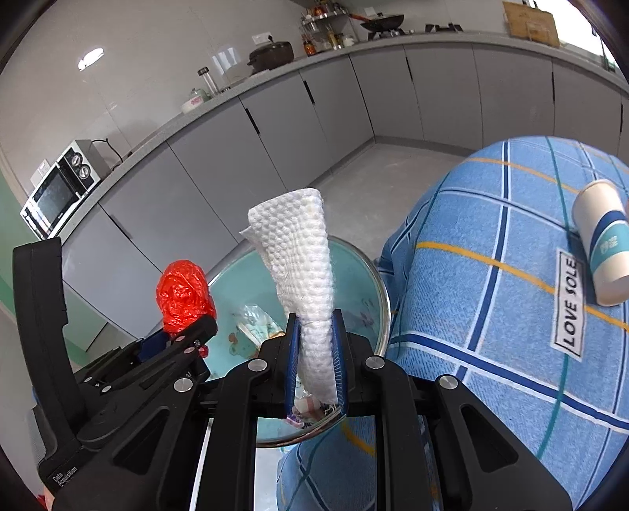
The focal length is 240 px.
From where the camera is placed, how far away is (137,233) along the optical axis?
857 mm

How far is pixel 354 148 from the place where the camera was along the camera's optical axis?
1.52m

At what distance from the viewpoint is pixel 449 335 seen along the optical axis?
0.417 feet

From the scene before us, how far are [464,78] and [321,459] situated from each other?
1.48 metres

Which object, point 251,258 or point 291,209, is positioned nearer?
point 291,209

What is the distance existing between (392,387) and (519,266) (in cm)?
15.5

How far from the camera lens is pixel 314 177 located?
55.49 inches

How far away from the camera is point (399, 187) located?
1244 mm

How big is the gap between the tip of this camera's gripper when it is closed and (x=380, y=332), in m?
0.06

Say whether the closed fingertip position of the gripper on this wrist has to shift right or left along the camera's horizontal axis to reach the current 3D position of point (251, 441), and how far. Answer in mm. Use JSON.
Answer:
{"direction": "left", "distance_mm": 16}

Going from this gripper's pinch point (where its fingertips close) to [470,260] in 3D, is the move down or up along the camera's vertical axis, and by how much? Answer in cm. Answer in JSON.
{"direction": "up", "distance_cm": 3.5}

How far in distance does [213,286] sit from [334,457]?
0.22 metres

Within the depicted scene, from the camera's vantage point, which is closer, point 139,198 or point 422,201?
point 422,201

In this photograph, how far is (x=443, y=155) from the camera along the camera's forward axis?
4.227 feet

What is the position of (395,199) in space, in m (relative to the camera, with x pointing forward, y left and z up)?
(1.189, -0.438, 0.307)

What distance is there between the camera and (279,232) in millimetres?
120

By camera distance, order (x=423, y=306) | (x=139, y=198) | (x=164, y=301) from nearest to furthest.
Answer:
(x=423, y=306) → (x=164, y=301) → (x=139, y=198)

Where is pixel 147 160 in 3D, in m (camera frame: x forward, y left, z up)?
(0.771, 0.672, 0.399)

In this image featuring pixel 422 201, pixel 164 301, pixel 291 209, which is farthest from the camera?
pixel 422 201

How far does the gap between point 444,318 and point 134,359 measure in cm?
22.6

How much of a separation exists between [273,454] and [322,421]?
67.9cm

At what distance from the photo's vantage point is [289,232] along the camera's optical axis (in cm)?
11.9

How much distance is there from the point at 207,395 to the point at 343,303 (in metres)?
0.28

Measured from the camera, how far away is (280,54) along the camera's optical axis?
106.4 cm

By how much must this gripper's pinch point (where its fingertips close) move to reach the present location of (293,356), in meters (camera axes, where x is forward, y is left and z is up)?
(-0.044, 0.008, 0.000)

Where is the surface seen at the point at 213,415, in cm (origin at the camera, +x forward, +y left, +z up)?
(6.2, 3.1, -5.0)

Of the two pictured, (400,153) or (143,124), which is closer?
(143,124)
